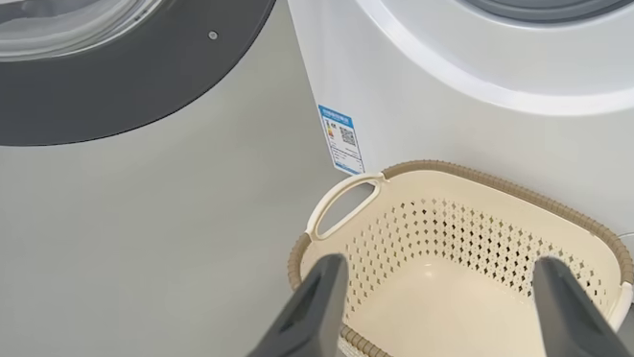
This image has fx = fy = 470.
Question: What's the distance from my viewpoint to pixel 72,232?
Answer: 786 millimeters

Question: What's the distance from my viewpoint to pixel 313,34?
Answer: 570 millimeters

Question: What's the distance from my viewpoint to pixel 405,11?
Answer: 462 millimeters

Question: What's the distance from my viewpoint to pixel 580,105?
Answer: 357 millimeters

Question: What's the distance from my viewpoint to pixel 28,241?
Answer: 793 millimeters

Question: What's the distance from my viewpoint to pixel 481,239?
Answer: 495 millimeters

